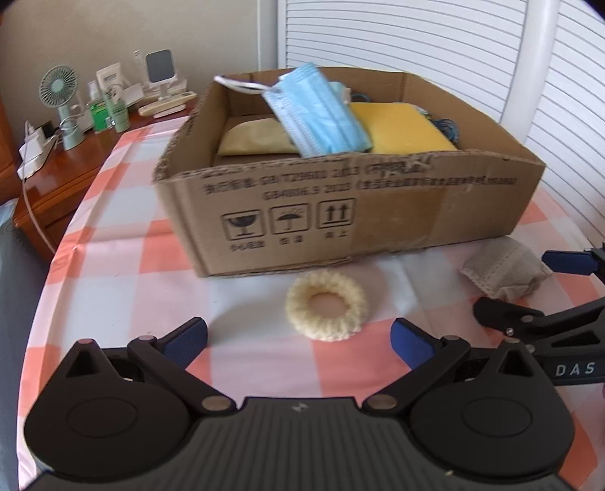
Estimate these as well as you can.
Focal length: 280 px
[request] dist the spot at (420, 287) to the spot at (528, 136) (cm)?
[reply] 35.5 cm
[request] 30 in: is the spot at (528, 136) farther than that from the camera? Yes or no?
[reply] no
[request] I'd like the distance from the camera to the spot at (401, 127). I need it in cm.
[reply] 21.1 cm
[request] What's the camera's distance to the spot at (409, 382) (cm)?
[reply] 6.5 cm
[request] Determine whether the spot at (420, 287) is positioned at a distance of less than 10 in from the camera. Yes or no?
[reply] yes
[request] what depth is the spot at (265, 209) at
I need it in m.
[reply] 0.134 m
